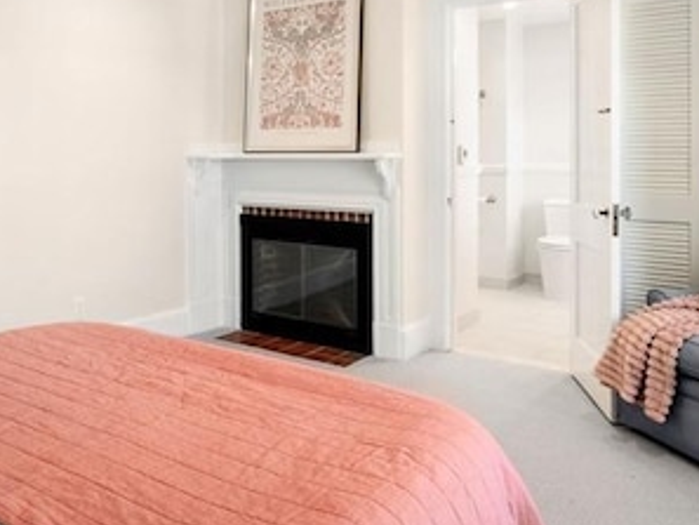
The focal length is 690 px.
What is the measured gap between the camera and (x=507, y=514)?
149 centimetres

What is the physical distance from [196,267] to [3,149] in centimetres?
167

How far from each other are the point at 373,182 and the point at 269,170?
752 millimetres

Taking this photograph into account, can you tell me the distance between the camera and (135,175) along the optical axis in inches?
158

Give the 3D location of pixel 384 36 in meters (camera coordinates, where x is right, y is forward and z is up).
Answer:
(0.20, 4.10, 1.35)

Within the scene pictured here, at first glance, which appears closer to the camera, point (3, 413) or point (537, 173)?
point (3, 413)

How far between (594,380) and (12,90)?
327cm

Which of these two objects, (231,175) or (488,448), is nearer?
(488,448)

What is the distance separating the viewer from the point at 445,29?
424 cm

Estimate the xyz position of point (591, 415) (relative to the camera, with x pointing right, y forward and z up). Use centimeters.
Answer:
(105, 355, -67)

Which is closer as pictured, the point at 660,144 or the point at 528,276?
the point at 660,144

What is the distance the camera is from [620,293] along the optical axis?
11.4 ft

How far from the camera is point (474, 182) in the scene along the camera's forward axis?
532 centimetres

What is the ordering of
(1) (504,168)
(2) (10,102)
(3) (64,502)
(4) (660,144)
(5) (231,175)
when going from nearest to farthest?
(3) (64,502), (2) (10,102), (4) (660,144), (5) (231,175), (1) (504,168)

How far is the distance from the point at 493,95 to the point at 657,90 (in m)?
3.08

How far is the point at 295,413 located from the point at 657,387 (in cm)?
200

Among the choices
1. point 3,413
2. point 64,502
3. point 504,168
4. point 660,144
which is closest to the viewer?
point 64,502

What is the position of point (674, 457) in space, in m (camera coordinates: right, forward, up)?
(1.21, 3.13, -0.73)

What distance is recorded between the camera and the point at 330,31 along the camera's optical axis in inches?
166

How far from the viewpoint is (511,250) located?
6.96 metres

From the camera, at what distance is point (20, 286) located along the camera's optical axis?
3358 mm

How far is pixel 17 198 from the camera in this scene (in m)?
3.29

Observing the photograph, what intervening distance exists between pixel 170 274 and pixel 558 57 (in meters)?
4.51
